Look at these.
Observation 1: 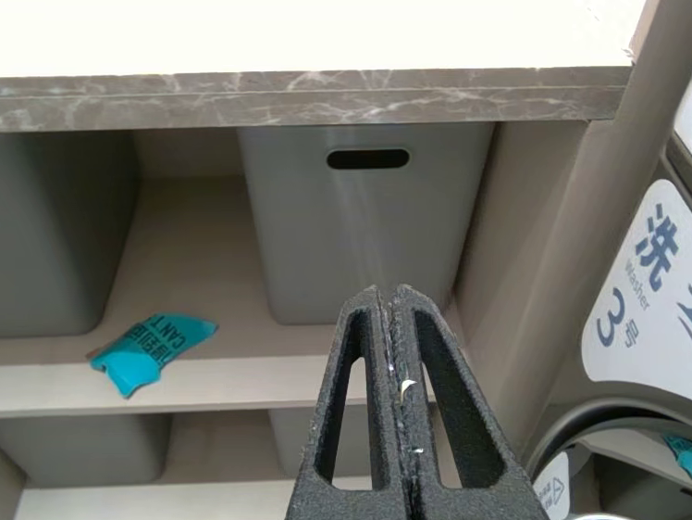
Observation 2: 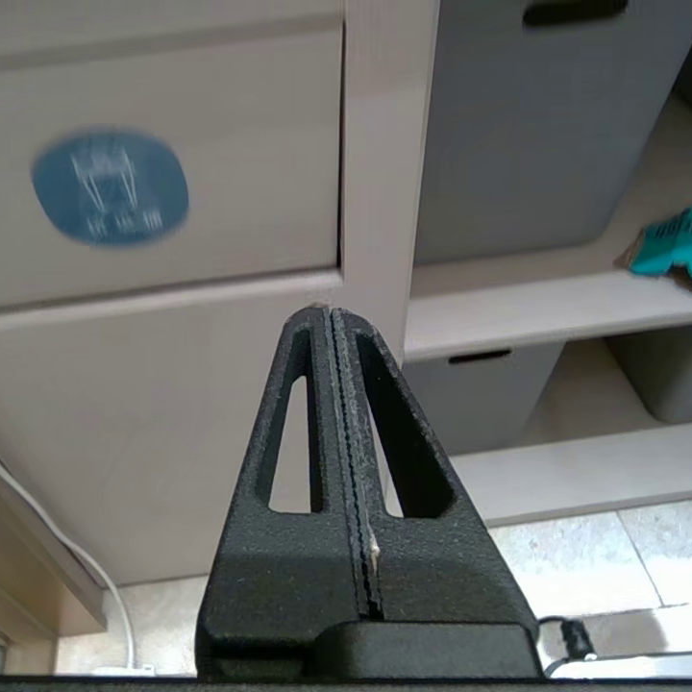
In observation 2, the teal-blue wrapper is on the right.
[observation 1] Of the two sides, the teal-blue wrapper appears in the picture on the left.
